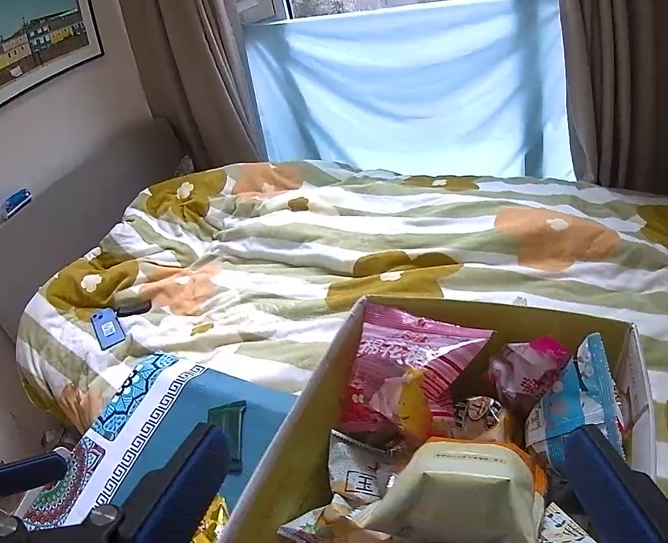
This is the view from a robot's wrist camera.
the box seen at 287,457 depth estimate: 27.1 cm
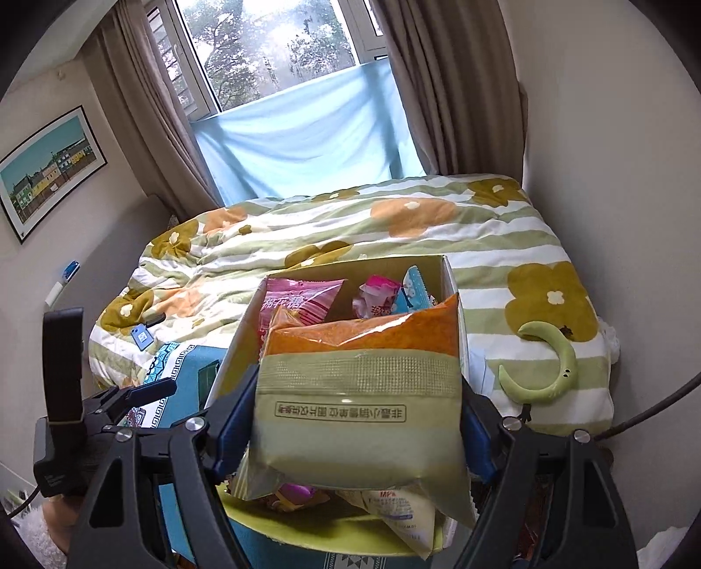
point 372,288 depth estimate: 31.1 cm
